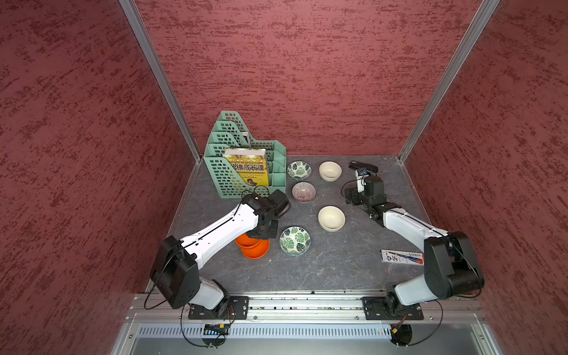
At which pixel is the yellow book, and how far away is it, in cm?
(251, 164), 89.4 cm
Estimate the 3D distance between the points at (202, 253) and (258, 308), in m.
0.46
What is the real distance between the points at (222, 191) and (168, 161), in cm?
28.1
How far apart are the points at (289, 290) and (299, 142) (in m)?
0.73
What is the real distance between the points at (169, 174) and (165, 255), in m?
0.66
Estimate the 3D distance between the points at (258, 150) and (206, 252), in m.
0.51
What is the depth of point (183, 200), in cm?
110.2
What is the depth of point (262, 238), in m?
0.73
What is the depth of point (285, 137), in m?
1.18
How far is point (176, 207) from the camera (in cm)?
105.8
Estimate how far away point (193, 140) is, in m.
1.17
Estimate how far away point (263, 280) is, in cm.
81.5
